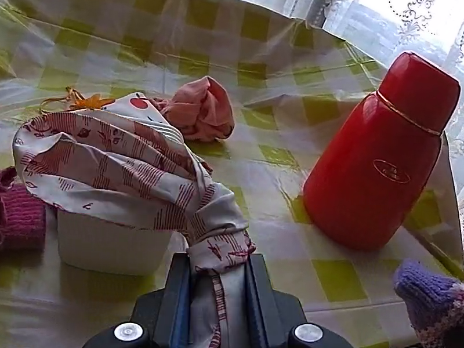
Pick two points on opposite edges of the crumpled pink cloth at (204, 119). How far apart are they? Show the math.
Real size ≈ 9.1 cm
Opposite edges: (182, 85), (218, 141)
Apparent size = √((218 − 182)² + (141 − 85)²) = 67 px
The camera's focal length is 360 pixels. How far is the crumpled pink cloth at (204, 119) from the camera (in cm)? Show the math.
Depth = focal length × real size / apparent size = 360 × 9.1 / 67 = 48.9 cm
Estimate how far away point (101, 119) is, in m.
0.127
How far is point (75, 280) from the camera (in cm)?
26.0
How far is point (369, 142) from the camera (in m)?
0.354
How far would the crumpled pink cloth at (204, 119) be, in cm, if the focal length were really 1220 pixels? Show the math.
Depth = focal length × real size / apparent size = 1220 × 9.1 / 67 = 165.7 cm
